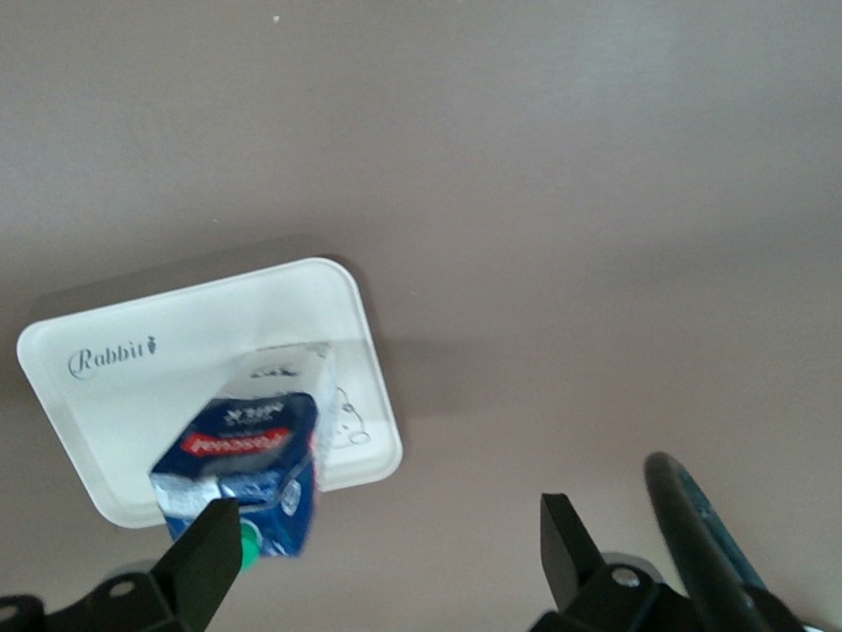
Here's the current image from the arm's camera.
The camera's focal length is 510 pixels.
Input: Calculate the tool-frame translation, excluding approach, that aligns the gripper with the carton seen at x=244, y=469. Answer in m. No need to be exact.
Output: 0.09 m to the left and 0.04 m down.
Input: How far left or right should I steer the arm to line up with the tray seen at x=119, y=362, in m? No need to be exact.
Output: 0.25 m to the left.
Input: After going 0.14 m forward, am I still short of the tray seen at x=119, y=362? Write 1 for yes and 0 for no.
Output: 1
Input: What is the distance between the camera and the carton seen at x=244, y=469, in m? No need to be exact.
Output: 0.28 m.
